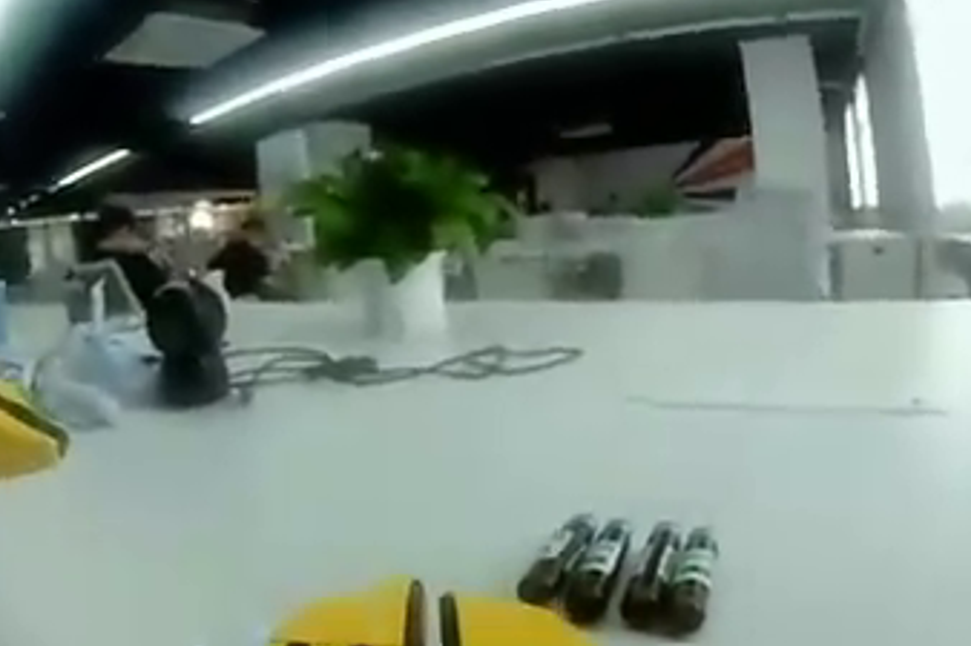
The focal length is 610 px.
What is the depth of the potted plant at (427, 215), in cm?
98.8
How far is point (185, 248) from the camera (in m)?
5.78
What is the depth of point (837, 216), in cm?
452.7
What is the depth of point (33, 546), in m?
0.30
